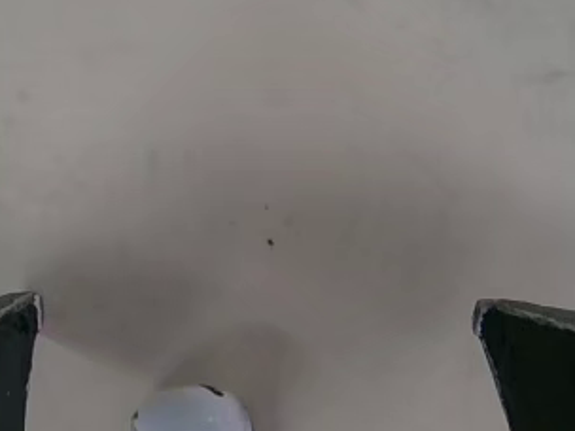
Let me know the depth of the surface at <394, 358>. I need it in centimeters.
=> Maybe 11.0 cm.
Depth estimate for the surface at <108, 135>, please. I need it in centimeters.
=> Estimated at 10.1 cm.
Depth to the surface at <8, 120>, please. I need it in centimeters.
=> It's 9.9 cm away.
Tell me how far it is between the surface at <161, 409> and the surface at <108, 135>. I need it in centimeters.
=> Looks like 3.9 cm.
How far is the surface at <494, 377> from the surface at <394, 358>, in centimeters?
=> They're about 1.4 cm apart.
